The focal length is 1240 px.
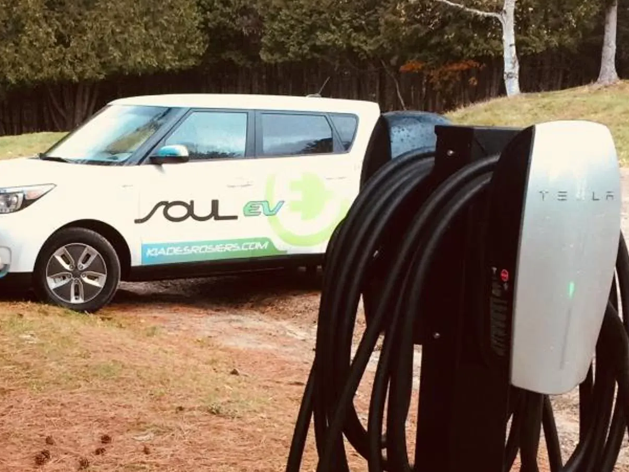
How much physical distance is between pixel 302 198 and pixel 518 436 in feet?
25.1

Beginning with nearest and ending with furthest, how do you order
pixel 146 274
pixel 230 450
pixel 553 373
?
1. pixel 553 373
2. pixel 230 450
3. pixel 146 274

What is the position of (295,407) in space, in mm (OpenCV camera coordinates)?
(-96, 858, 6199)

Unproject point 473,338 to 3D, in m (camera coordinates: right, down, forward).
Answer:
(0.24, 0.16, 1.89)

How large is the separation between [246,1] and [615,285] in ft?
113

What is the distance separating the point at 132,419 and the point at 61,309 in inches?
126

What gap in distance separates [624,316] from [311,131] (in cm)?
796

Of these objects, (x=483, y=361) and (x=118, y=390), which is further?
(x=118, y=390)

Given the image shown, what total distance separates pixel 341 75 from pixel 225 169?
92.2 ft

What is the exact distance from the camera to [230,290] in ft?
35.0

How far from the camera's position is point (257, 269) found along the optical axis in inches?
384

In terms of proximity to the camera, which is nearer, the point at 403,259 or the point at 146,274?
the point at 403,259

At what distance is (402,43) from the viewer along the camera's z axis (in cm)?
3392

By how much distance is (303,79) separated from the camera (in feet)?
125

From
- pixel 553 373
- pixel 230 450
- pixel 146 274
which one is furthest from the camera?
pixel 146 274

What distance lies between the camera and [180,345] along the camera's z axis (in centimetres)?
778

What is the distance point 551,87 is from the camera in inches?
1399

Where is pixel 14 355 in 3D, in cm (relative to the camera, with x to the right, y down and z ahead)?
(-158, 63, 640)

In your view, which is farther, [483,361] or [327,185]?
[327,185]

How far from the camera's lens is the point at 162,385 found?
6105 millimetres

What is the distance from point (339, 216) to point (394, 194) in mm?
7974

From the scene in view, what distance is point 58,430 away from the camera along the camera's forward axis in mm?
5128

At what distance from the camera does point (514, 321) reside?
5.87ft
